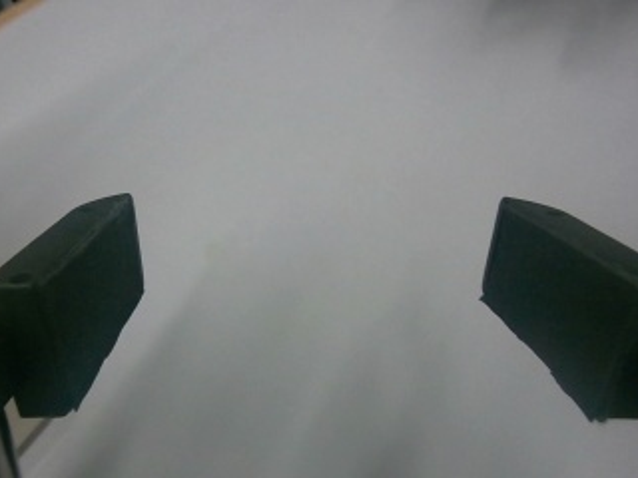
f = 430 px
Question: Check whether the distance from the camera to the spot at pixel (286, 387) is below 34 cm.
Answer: Yes.

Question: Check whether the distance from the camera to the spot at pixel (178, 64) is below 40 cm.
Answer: Yes.

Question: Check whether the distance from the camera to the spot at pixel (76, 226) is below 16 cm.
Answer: Yes.

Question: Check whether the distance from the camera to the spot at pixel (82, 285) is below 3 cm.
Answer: No.

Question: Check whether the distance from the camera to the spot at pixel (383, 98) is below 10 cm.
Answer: No.

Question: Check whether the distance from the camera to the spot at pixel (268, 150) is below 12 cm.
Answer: No.

